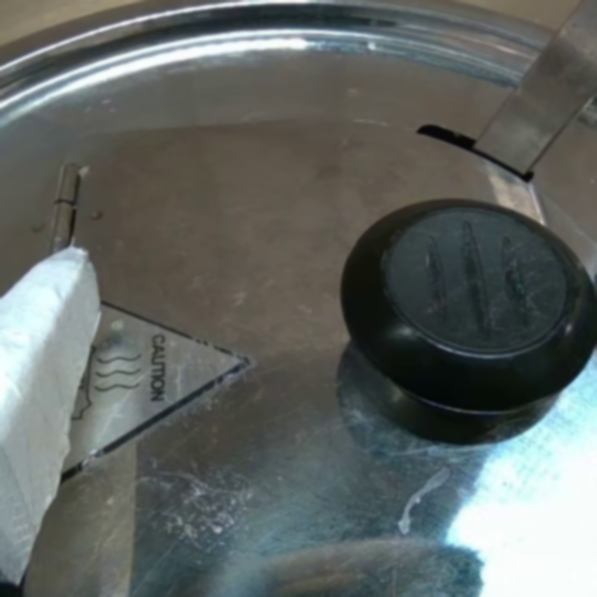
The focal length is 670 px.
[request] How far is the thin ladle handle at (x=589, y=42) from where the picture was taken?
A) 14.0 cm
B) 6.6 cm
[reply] A
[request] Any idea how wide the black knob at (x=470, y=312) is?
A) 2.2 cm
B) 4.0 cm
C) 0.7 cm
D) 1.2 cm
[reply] B
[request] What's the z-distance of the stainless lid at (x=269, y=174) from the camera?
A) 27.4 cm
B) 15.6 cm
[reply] B
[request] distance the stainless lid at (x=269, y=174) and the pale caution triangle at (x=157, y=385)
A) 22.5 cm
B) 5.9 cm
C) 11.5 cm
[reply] B
